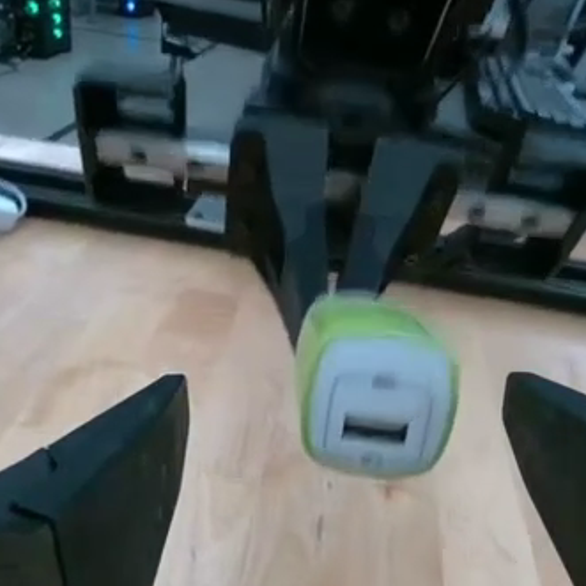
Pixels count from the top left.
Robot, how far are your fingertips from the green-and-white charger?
0.4 inches.
